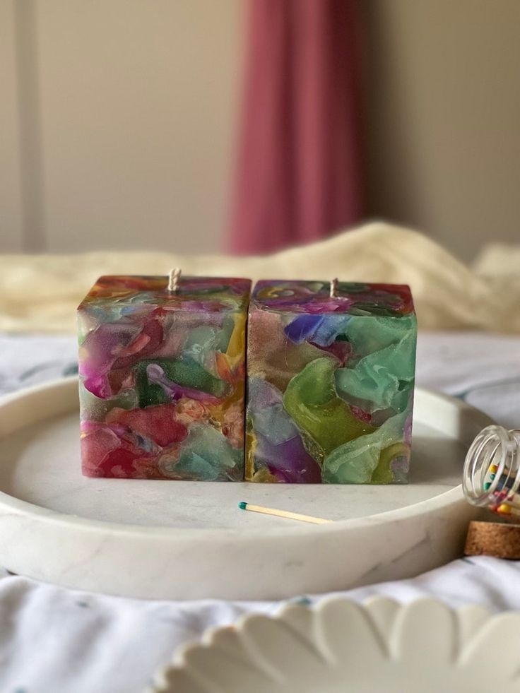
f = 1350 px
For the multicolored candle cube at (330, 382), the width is 72 mm.
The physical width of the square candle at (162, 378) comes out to 73 mm.
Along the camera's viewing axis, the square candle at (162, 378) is 596 mm out.
